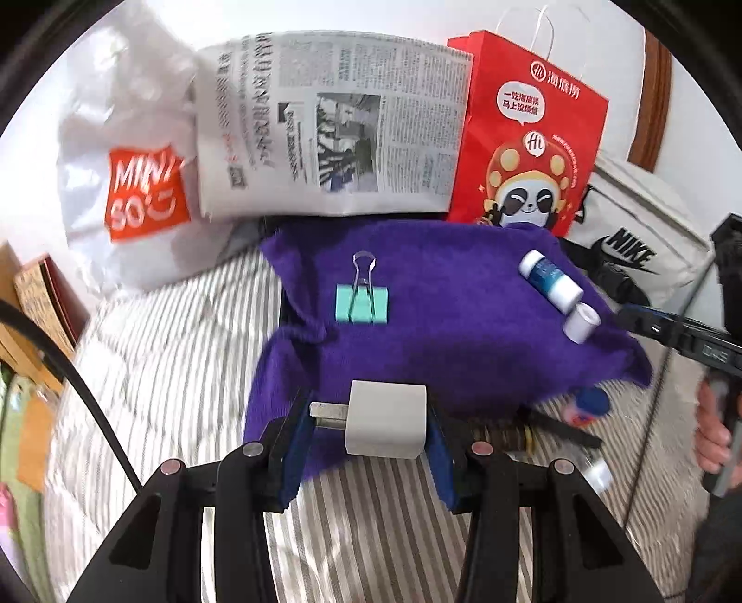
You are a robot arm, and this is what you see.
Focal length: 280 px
Query: Someone wants to drag the small white roll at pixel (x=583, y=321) to the white charger cube at pixel (x=387, y=417). Do they drag it right or left in the picture?
[A] right
[B] left
Result: [B] left
Query: Compared to the purple towel at pixel (x=470, y=331), is the small white roll more to the left or to the right in this photo?
[A] right
[B] left
Result: [A] right
Query: Which way, closer to the camera or farther from it, must the white charger cube at pixel (x=387, y=417) be carried to arrive at the small white roll?
[A] closer
[B] farther
Result: [B] farther
Query: If the gripper fingers can only open to 1.2 cm, is the white charger cube at pixel (x=387, y=417) too wide to fit between them?
[A] No
[B] Yes
Result: [B] Yes
Query: Benchmarked against the purple towel at pixel (x=470, y=331), is the white charger cube at pixel (x=387, y=417) farther or closer from the viewer's standpoint?
[A] farther
[B] closer
Result: [B] closer
Query: Picture-wise, does getting the white charger cube at pixel (x=387, y=417) to the small white roll require moving it down or up?
[A] down
[B] up
Result: [B] up
